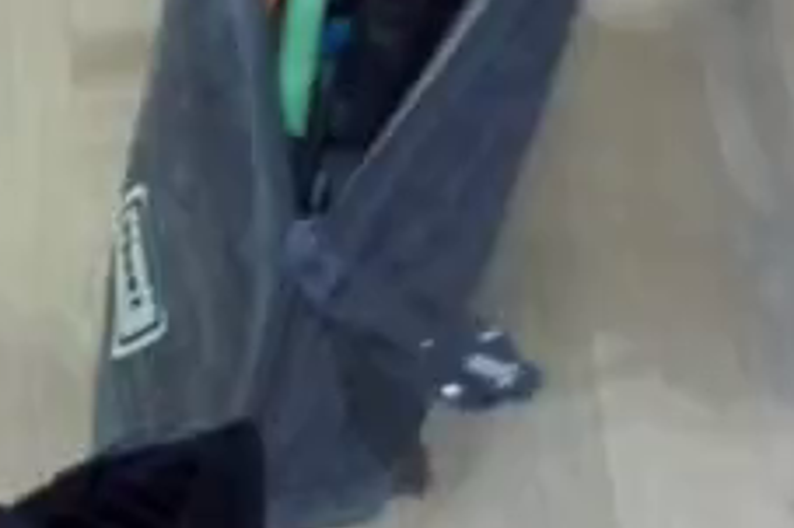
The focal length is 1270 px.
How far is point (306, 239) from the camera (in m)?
0.245
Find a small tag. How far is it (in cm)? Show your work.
Position in the image: (134, 316)
Edge pixels: (139, 187), (139, 347)
Span in the image = 347 - 187 = 160 px
True span ≈ 3.7 cm
Distance = focal length * true span / span in the image = 1270 * 3.7 / 160 = 29.4 cm
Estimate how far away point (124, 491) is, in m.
0.173
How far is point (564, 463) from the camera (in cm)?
32.9
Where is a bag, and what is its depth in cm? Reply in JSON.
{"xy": [292, 323], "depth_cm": 24.7}
